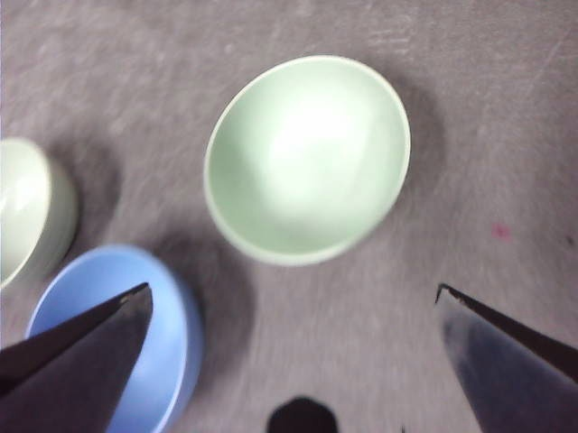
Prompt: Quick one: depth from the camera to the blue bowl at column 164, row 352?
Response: The z-distance from the camera to the blue bowl at column 164, row 352 is 12.3 in.

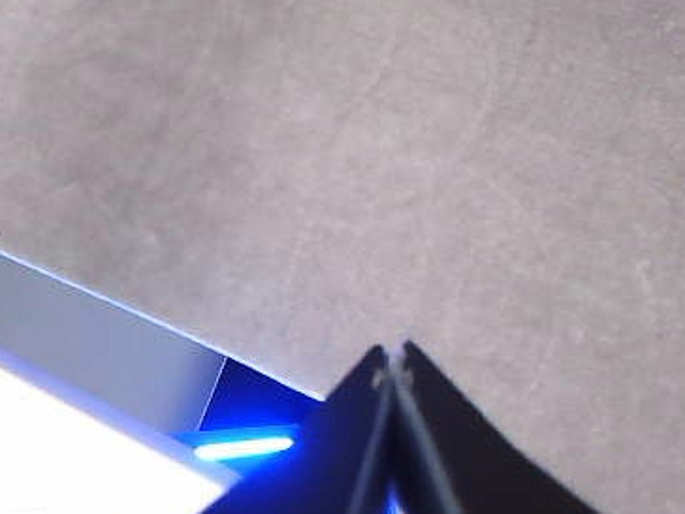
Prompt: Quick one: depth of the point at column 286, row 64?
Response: The z-distance from the camera to the point at column 286, row 64 is 15.0 in.

